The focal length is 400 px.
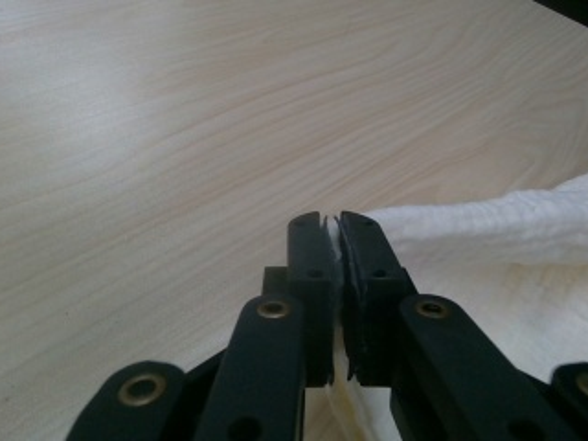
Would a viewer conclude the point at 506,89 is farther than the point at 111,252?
Yes

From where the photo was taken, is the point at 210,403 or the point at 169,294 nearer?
the point at 210,403

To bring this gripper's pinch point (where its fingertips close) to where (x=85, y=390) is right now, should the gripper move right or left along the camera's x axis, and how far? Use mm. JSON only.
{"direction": "left", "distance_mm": 76}

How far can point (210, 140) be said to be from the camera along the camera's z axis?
0.696 feet

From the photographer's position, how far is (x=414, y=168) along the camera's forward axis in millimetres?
231

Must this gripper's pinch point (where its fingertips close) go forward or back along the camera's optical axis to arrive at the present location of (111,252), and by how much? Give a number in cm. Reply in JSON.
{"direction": "forward", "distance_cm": 4.6}

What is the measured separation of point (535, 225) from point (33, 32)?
0.991 feet

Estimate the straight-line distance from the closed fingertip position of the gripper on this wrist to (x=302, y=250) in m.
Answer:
0.025

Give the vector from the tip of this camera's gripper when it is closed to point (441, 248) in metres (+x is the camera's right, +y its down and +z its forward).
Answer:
(0.060, 0.006, 0.073)

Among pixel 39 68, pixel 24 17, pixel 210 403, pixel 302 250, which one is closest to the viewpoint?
pixel 210 403

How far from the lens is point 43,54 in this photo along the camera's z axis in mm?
231

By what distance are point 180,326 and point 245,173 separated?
0.085 meters

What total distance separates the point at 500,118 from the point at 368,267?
258 millimetres

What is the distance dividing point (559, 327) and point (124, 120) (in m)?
0.233

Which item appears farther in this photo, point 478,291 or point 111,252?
point 478,291

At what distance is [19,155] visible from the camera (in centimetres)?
18.1

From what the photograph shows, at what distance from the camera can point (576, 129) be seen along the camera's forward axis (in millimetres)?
298

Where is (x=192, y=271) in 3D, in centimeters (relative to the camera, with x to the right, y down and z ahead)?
(-4.1, 2.0, 16.2)

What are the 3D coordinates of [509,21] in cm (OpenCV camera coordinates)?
(22.7, -21.0, 41.7)

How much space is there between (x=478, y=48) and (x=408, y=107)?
145 millimetres

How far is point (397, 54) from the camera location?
1.042 ft

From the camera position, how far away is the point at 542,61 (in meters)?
0.368

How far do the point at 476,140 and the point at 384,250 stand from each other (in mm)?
209

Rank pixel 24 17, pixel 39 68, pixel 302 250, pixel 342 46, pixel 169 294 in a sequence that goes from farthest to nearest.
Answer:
pixel 342 46, pixel 24 17, pixel 39 68, pixel 169 294, pixel 302 250

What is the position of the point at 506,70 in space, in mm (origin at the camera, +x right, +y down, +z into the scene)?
(181, -128, 339)

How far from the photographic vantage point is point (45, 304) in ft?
0.465

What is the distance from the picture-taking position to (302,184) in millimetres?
205
